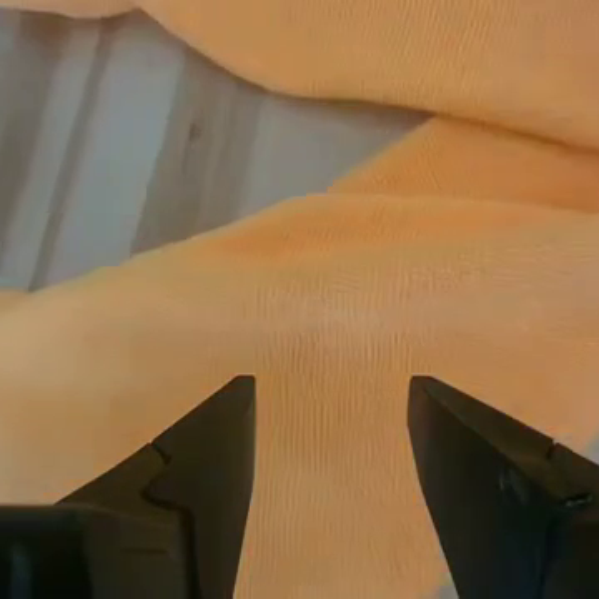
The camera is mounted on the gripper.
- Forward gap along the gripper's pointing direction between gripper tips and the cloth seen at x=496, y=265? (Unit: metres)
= 0.048
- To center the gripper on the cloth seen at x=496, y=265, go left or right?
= right
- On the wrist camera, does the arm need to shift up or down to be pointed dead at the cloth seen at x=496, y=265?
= up
